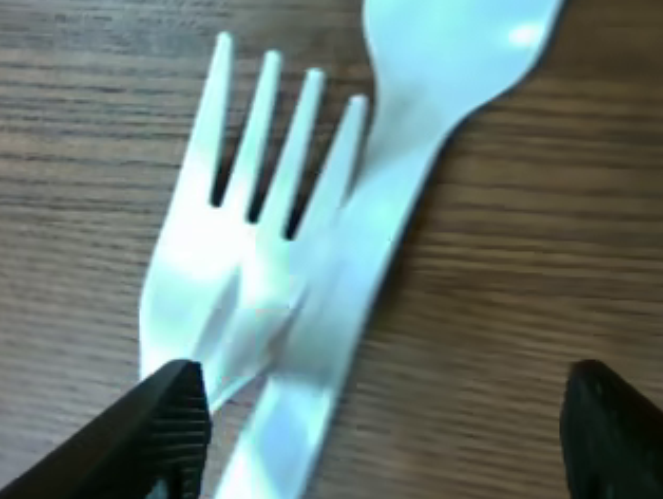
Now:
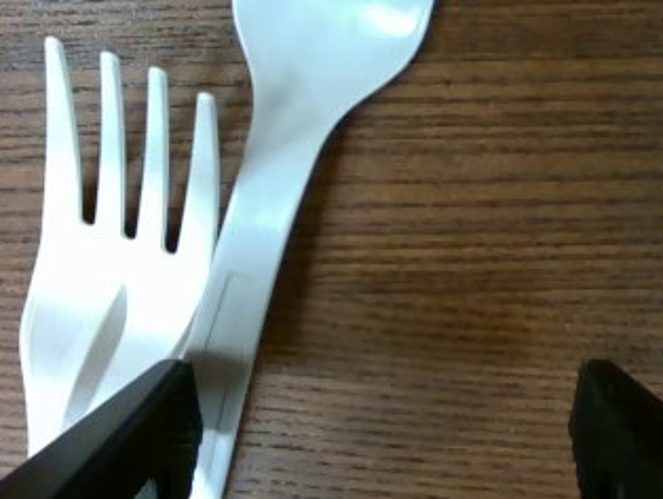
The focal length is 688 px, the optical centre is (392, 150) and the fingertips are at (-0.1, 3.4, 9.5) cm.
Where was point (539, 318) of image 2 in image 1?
[620, 327]
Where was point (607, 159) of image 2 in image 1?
out of view
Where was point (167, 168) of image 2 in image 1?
[303, 161]
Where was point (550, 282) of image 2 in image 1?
[634, 293]
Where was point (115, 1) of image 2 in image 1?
out of view
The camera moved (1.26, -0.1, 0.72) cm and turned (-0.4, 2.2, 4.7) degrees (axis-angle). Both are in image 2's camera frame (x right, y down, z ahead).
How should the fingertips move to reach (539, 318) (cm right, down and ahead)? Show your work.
Same point in image 1: (620, 327)
Lens distortion: small
With the camera's turn undone = (620, 327) rotated by (0.4, -2.2, -4.7) degrees = (604, 302)
Shift in x = 604 - 539 = 65 px
Pixels from centre = 604 - 392 = 212 px
Depth = (focal length * move right - pixels from centre * move ahead) / shift = (688 * 1.26 - 212 * 0.72) / 65 = (866.88 - 152.64) / 65 = 714.24 / 65 = 11.0 cm
Right of the camera = (x - centre x) * depth / focal length = (539 - 392) * 11.0 / 688 = 2.4 cm
Down from the camera = (y - centre y) * depth / focal length = (318 - 150) * 11.0 / 688 = 2.7 cm
Offset = (right, down, depth) - fingertips = (2.4, 2.7, 11.0) - (-0.1, 3.4, 9.5) = (2.5, -0.7, 1.5) cm
Between the fingers? no
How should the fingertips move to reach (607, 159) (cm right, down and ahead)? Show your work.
Same point in image 1: out of view, so can't triangulate
Estimated depth ≈ 10.2 cm
Right of the camera = (x - centre x) * depth / focal length = (607 - 392) * 10.2 / 688 = 3.2 cm
Down from the camera = (y - centre y) * depth / focal length = (159 - 150) * 10.2 / 688 = 0.1 cm
Offset = (right, down, depth) - fingertips = (3.2, 0.1, 10.2) - (-0.1, 3.4, 9.5) = (3.3, -3.3, 0.7) cm
Between the fingers? no
